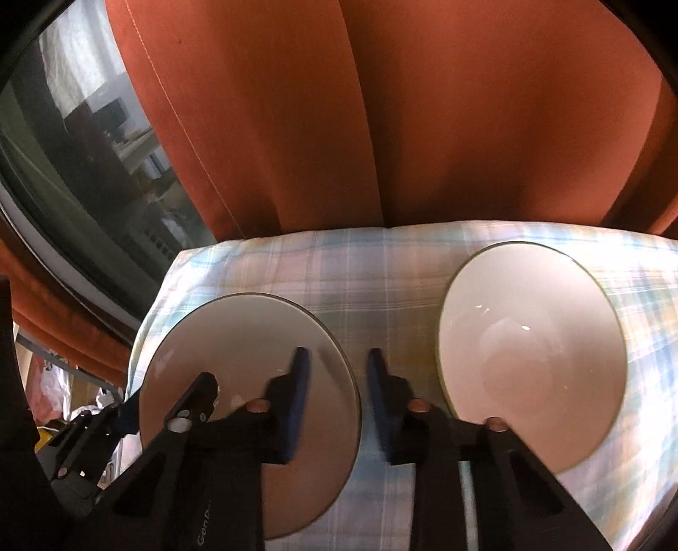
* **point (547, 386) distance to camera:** 0.118 metres.
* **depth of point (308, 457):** 0.097 metres.
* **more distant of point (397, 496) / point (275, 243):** Point (275, 243).
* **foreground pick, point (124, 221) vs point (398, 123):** Point (398, 123).
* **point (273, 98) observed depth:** 0.133 metres.
